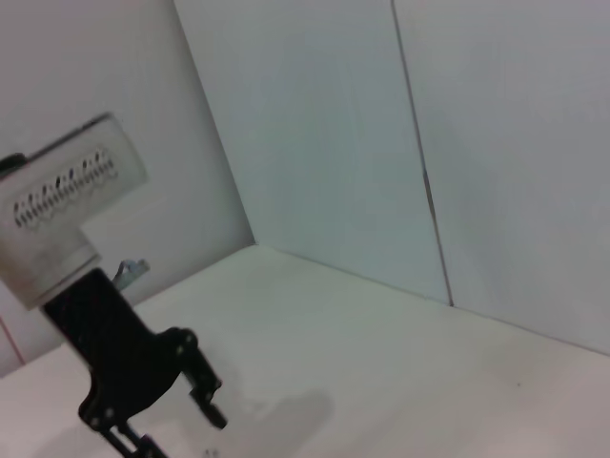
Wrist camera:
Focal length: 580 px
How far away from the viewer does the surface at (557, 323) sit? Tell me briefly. In camera coordinates, the surface at (557, 323) has a depth of 50 centimeters.
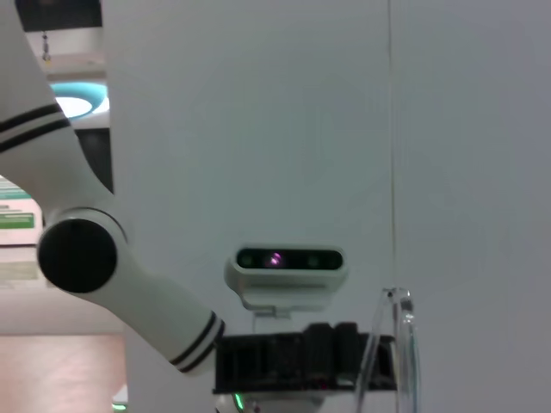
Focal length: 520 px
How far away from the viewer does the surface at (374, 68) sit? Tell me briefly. In camera coordinates, the surface at (374, 68) has a depth of 72 centimeters.
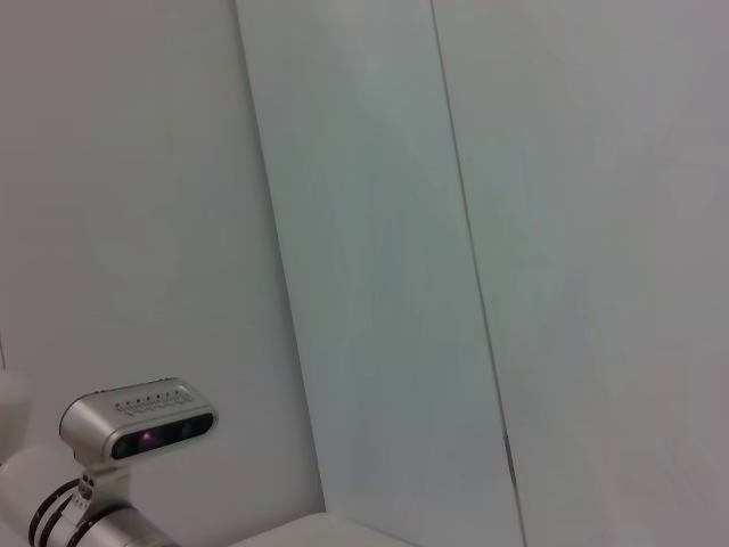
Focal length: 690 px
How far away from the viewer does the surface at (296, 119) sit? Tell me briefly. In camera coordinates, the surface at (296, 119) has a depth of 88 centimeters.
